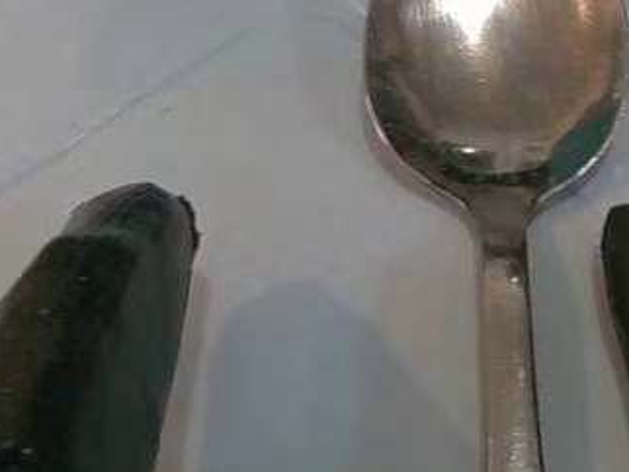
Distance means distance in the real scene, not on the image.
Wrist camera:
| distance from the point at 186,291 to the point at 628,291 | 2.2 in |
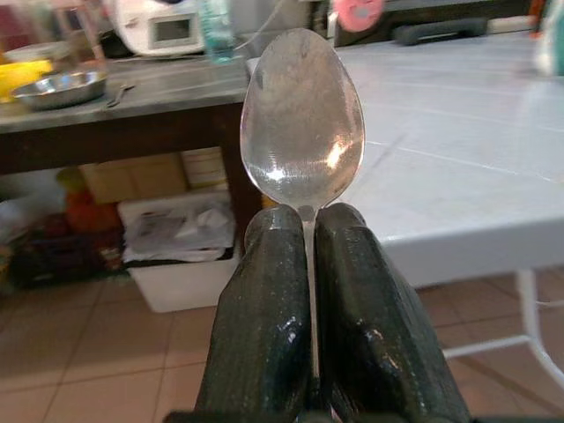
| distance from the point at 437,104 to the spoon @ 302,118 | 12.6 in |
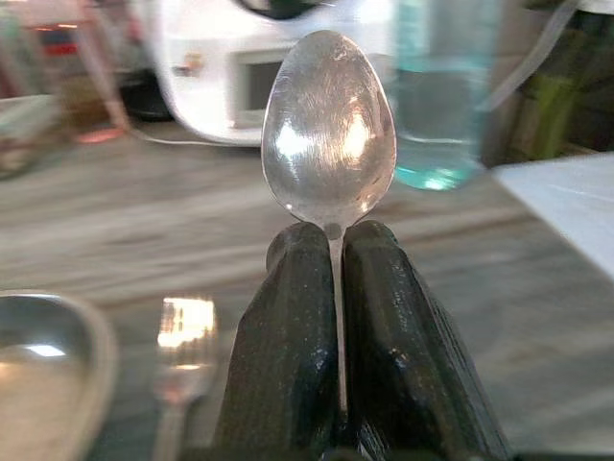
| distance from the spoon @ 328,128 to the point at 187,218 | 7.8 in |
